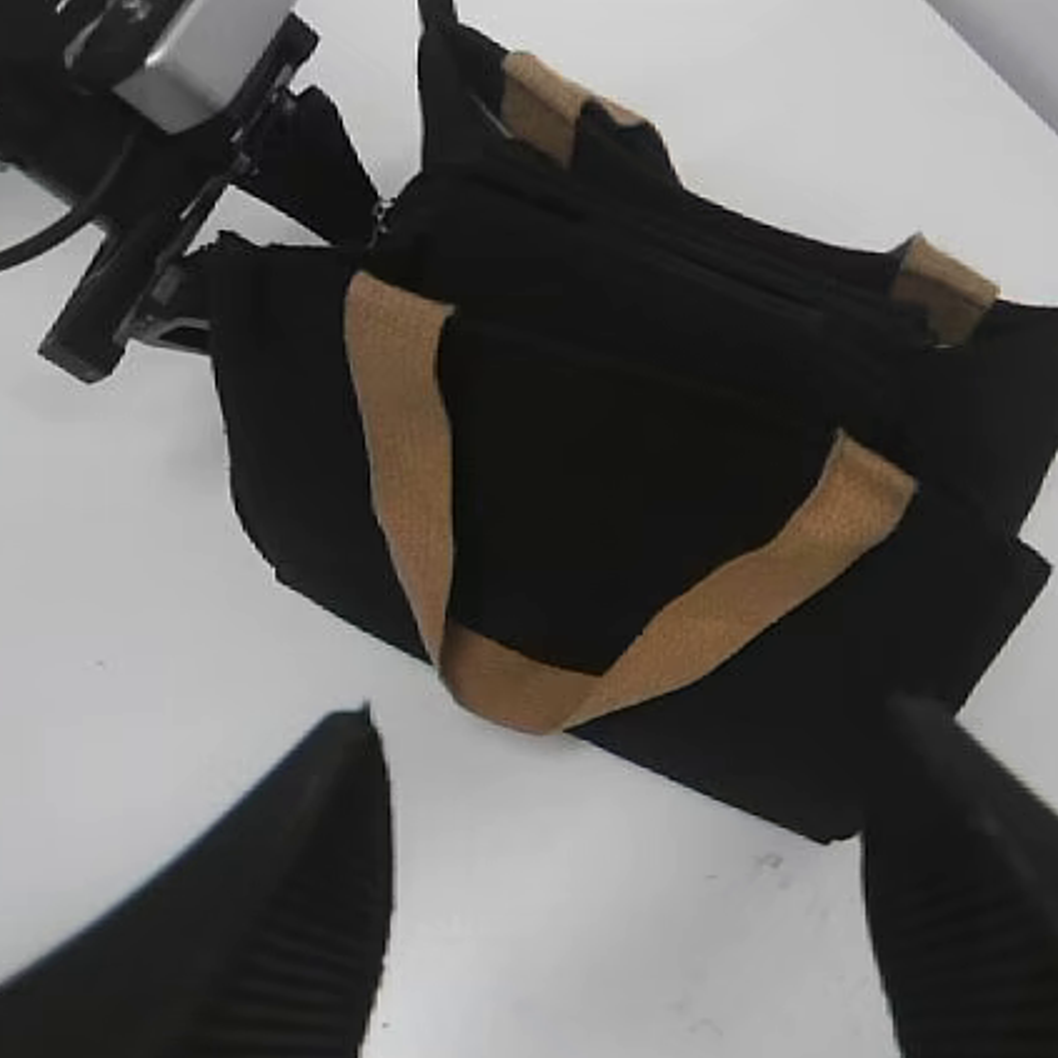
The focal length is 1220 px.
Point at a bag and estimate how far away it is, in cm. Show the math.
Pixel: (669, 496)
Endpoints: (208, 245), (1032, 603)
Apparent size = √((1032 − 208)² + (603 − 245)²) = 898 px
Real size ≈ 22.6 cm
Distance from the camera = focal length × real size / apparent size = 1220 × 22.6 / 898 = 30.7 cm
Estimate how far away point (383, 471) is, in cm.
35.5
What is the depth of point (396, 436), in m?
0.341
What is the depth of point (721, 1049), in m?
0.419
